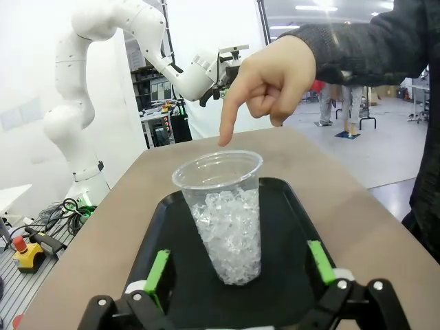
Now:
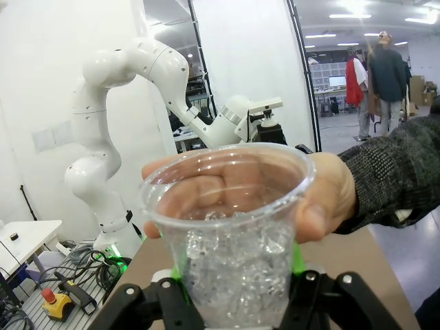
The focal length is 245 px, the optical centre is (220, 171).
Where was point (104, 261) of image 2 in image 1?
[75, 210]
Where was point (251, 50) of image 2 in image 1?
[217, 32]
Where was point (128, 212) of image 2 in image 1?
[100, 162]
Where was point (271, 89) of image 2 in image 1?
hidden
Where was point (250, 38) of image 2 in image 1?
[217, 21]
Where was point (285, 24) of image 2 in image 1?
[251, 8]
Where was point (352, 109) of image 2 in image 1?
[314, 98]
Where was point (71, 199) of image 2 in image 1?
[37, 179]
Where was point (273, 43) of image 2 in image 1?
[238, 26]
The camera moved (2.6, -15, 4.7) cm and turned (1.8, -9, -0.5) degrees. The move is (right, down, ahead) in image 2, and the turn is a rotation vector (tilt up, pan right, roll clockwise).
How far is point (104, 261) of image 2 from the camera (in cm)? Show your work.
In image 1: (75, 210)
Lens distortion: too large to triangulate
Estimated depth ≈ 71.0 cm
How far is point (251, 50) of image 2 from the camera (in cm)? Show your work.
In image 1: (217, 32)
Lens distortion: too large to triangulate
Estimated depth ≈ 197.7 cm
